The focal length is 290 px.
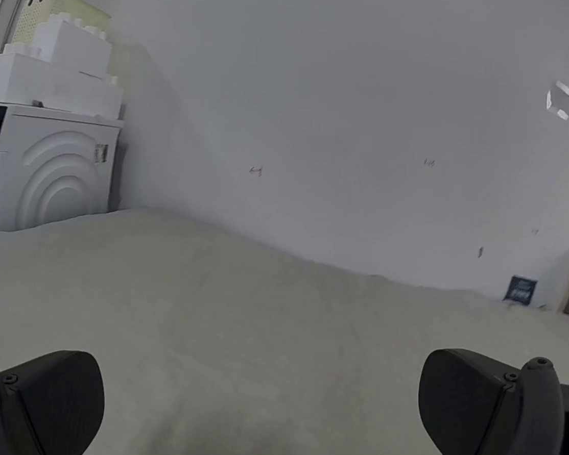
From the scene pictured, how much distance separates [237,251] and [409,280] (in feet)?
2.259

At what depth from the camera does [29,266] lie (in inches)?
17.20

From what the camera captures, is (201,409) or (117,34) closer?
(201,409)

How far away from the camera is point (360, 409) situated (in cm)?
36.8

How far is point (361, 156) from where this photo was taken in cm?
104.6

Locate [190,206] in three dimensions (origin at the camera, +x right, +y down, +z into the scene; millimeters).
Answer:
(-395, -87, 1172)

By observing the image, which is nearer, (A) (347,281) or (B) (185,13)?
(A) (347,281)

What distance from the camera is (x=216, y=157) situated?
44.22 inches

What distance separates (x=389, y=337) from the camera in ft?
1.941

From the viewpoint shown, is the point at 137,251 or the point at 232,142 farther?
the point at 232,142

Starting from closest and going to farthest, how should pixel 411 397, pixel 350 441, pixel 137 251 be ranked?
pixel 350 441, pixel 411 397, pixel 137 251

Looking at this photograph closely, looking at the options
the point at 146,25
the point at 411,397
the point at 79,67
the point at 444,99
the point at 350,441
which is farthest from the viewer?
the point at 146,25

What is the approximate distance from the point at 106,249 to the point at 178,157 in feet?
2.050

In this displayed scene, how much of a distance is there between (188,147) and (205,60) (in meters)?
0.384

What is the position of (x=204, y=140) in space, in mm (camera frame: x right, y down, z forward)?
(-327, -358, 1117)

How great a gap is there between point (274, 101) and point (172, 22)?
0.644 meters

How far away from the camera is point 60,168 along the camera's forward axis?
0.767 meters

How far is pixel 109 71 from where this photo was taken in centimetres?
111.2

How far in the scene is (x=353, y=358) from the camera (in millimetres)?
493

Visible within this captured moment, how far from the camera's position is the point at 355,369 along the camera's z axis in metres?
0.462

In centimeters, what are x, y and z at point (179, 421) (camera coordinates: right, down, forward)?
(-11.9, 23.3, 28.0)

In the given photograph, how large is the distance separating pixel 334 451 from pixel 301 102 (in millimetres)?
1059

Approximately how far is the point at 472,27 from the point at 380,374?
132.6 cm
